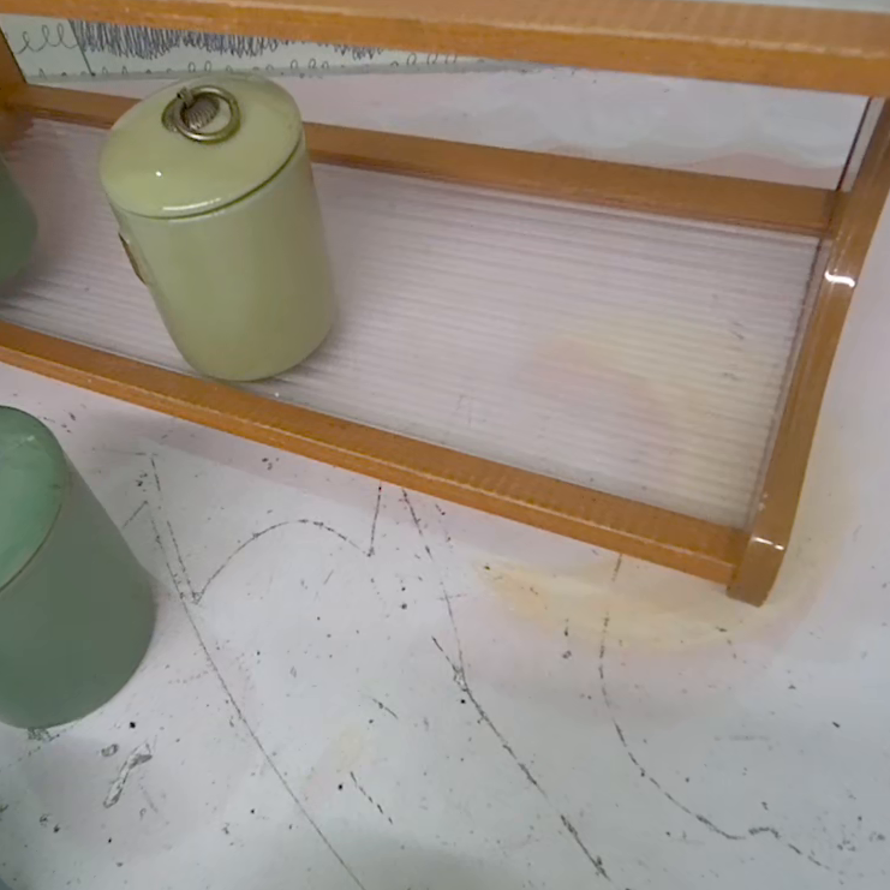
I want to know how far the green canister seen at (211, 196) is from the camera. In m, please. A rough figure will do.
0.29 metres.
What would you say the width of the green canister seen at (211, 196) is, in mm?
75 millimetres.
